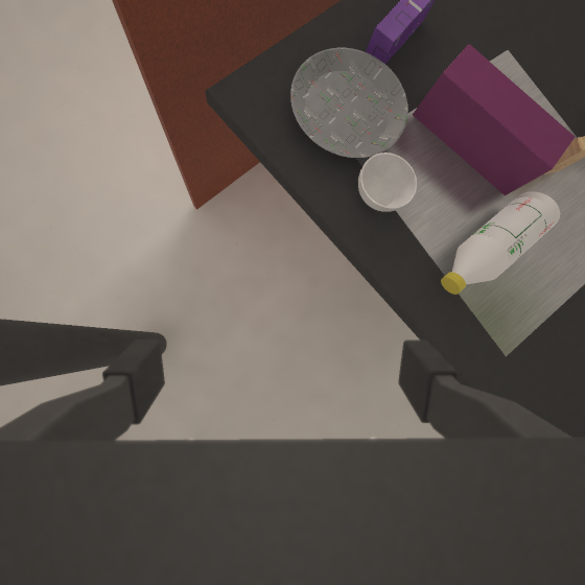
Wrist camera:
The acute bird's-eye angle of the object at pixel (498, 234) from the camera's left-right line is 39 deg.
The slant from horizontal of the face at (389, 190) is 1 deg.
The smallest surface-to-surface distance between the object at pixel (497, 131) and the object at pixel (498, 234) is 13 mm.
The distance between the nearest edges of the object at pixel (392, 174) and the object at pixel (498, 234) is 99 mm.
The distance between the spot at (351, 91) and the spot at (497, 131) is 224 mm.
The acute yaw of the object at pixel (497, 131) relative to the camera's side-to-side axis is 40 deg.
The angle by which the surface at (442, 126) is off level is 90 deg.
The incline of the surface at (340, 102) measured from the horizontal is 0 deg.
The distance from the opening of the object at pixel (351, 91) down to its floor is 17 mm.
